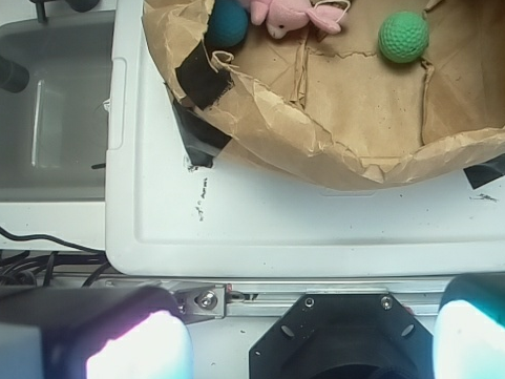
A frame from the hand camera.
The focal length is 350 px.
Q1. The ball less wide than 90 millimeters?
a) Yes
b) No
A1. a

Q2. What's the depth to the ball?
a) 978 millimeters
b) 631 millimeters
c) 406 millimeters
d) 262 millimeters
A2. d

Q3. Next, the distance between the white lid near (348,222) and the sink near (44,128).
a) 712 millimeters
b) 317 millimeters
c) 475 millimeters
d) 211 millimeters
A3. b

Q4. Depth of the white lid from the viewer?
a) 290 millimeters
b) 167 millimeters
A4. a

